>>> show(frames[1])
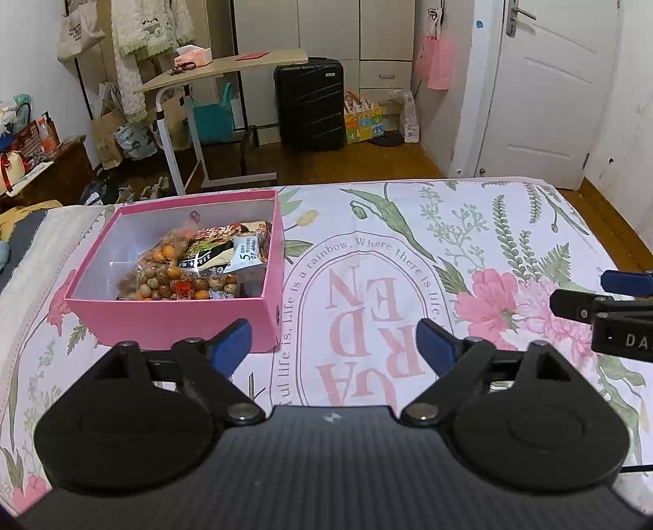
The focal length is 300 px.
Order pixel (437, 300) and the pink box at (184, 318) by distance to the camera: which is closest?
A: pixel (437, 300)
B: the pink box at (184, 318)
B
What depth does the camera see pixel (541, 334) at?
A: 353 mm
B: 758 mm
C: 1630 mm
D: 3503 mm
A
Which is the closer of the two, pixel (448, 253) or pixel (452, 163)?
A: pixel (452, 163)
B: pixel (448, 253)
B
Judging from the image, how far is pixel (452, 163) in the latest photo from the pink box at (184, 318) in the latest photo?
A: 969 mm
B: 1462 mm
B
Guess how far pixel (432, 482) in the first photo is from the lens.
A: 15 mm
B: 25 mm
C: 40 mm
C
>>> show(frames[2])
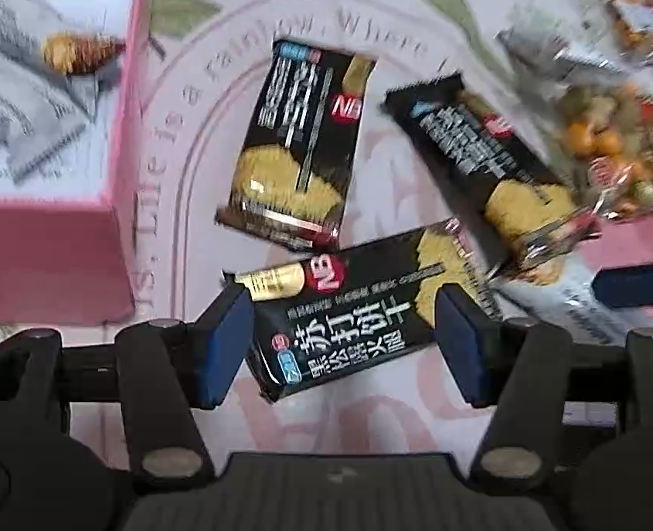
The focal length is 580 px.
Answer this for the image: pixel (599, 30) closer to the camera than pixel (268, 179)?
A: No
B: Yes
A
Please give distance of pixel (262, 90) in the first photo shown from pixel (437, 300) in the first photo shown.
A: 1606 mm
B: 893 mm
A
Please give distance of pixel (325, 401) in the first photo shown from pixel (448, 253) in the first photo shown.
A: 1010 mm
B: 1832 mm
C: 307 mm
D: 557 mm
C
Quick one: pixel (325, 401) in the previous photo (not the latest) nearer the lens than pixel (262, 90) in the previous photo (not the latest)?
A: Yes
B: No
A
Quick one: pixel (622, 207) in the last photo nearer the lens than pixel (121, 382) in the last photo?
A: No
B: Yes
A
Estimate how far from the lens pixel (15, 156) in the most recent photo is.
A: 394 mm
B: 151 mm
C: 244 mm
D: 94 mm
C
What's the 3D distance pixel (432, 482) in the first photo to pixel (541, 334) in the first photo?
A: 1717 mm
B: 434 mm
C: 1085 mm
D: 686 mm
B
